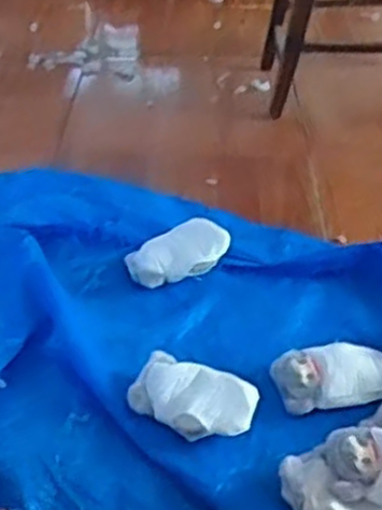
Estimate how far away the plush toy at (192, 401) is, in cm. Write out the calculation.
Edges: (128, 387), (250, 427)
Physical size ≈ 18.9 cm
Size in the image = √((250 - 128)² + (427 - 387)²) = 128 px
Focal length ≈ 780 px
Depth = focal length · physical size / size in the image = 780 · 18.9 / 128 = 115.2 cm
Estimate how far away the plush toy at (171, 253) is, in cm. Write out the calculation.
Edges: (132, 279), (228, 231)
Physical size ≈ 19.6 cm
Size in the image = √((228 - 132)² + (279 - 231)²) = 107 px
Depth = focal length · physical size / size in the image = 780 · 19.6 / 107 = 142.9 cm
